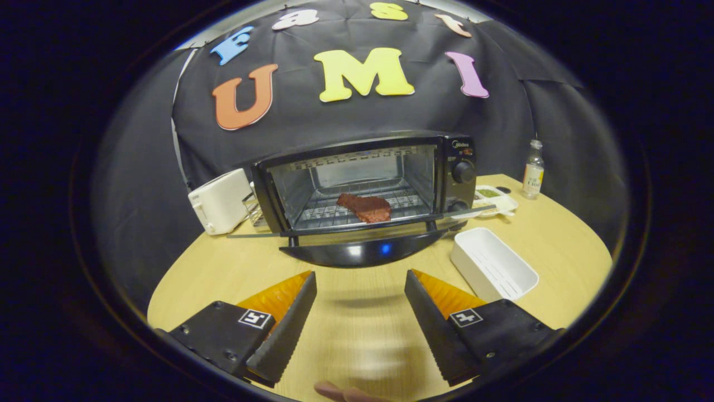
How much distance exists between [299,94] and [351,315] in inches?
28.58

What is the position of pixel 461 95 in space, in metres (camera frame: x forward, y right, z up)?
(0.505, 0.400, 0.503)

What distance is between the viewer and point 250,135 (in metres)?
0.543

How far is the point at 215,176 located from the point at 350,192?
650mm

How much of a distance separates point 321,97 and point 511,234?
72.2 centimetres

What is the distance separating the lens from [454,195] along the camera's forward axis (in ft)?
0.816

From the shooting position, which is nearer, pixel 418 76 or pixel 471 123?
pixel 418 76

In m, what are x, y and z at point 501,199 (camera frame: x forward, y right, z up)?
(0.342, 0.345, 0.014)

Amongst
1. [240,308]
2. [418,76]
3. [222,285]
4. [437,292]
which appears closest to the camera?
[240,308]

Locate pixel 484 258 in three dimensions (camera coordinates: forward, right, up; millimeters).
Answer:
(222, 193, -98)

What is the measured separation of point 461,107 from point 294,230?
751 mm

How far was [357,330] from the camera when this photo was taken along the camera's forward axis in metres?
0.161

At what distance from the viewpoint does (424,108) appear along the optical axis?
1.783 ft

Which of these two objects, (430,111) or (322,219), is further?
(430,111)

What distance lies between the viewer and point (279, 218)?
0.264 meters

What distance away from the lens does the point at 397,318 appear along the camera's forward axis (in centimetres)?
17.3

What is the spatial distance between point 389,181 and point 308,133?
35.6cm

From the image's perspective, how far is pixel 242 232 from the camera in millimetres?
417

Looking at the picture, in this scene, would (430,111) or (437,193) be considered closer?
(437,193)

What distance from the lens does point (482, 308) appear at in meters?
0.063

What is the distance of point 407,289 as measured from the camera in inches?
5.16

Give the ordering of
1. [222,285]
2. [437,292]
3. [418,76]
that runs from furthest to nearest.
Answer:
[418,76], [222,285], [437,292]

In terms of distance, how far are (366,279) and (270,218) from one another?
18.4 cm
